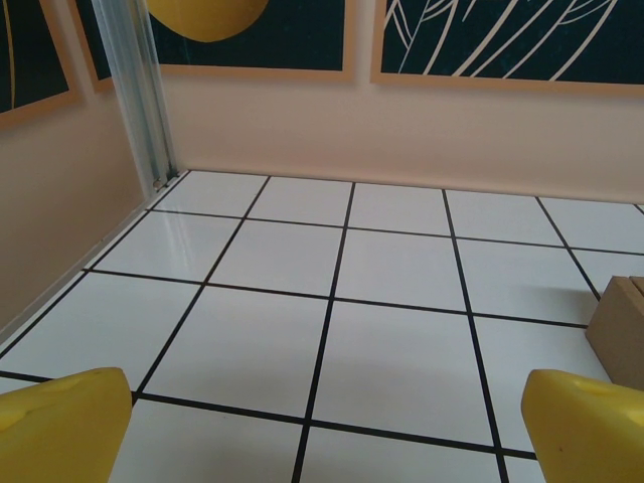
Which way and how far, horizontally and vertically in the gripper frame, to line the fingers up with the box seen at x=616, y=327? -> 17.6 centimeters to the right, 7.8 centimeters down
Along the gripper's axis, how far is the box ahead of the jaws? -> 12.2 centimeters
